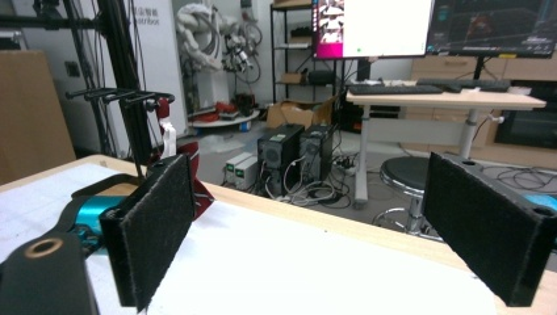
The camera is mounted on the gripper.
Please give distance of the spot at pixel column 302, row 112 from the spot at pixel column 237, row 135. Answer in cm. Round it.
79 cm.

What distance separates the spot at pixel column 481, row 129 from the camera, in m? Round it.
2.24 m.

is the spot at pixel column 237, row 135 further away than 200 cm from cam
Yep.

